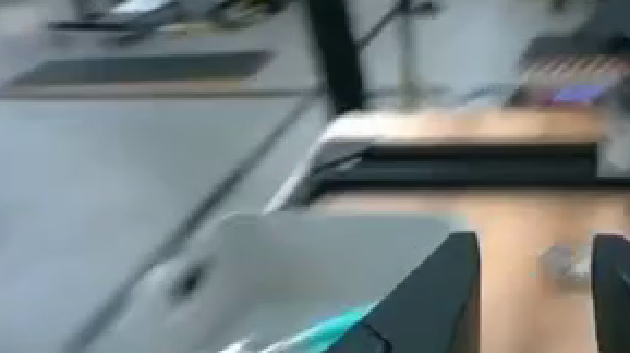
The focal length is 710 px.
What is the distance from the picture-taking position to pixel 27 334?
2152 mm

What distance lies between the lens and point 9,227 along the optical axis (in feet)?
8.948

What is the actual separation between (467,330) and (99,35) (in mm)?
4897

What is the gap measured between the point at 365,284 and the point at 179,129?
9.050 feet

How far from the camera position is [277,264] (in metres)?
0.566

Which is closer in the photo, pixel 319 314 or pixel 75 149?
pixel 319 314

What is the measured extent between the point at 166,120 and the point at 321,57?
1.543 metres

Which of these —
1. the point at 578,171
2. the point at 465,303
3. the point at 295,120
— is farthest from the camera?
the point at 295,120

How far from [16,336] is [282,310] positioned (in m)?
1.792

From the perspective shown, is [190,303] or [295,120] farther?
[295,120]

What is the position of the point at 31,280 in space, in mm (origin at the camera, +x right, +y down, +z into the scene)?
(-833, 309, 2391)

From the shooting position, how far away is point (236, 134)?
308.6 centimetres

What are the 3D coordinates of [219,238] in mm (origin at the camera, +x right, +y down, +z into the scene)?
(-66, 45, 547)

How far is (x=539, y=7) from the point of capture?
12.146 ft

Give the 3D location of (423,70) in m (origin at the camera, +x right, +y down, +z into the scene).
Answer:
(0.504, -0.488, 3.217)

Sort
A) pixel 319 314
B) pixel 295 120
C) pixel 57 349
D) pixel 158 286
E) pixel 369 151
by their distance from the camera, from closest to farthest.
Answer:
pixel 158 286
pixel 319 314
pixel 369 151
pixel 57 349
pixel 295 120

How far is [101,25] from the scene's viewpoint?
452.8cm

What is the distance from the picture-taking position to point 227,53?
4004 mm

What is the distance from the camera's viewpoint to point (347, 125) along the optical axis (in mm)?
829

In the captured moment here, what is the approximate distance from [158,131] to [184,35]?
1.332m

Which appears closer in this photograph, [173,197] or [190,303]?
[190,303]

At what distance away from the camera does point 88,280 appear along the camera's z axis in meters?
2.334

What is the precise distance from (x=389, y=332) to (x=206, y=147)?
297.3 centimetres
